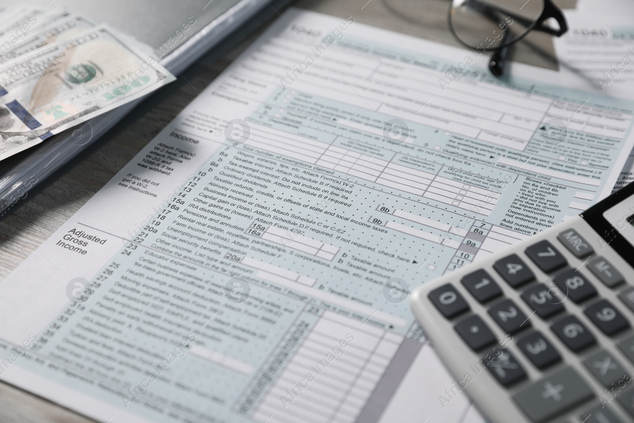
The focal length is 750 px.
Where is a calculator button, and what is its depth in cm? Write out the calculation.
Pixel: (509, 316)
Opposite edges: (491, 305), (529, 326)
Span in the image = sqrt((529 - 491)^2 + (326 - 305)^2) = 43 px
Physical span ≈ 1.3 cm
Depth = focal length * physical span / span in the image = 750 * 1.3 / 43 = 22.7 cm
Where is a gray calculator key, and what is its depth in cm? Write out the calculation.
Pixel: (546, 256)
Opposite edges: (528, 247), (564, 266)
Span in the image = sqrt((564 - 528)^2 + (266 - 247)^2) = 41 px
Physical span ≈ 1.3 cm
Depth = focal length * physical span / span in the image = 750 * 1.3 / 41 = 23.8 cm
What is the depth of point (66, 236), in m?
0.27
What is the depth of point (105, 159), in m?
0.30
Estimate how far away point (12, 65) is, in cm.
31.3
